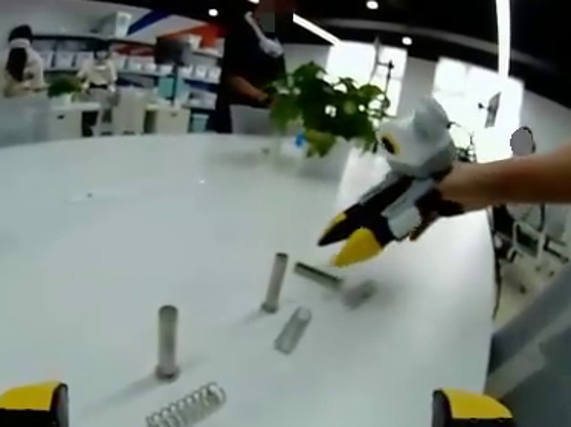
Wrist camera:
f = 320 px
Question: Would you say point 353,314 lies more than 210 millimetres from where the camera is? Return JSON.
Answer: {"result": true}

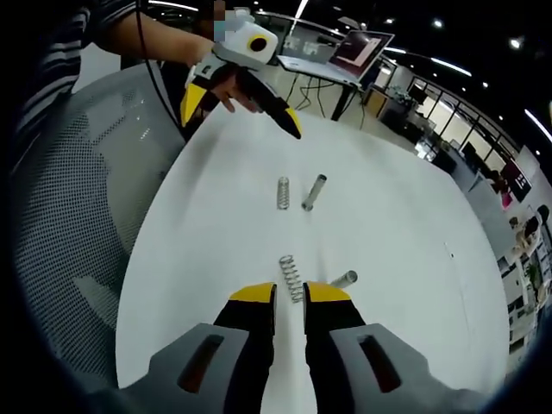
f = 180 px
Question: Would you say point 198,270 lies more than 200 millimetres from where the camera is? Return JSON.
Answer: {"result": false}

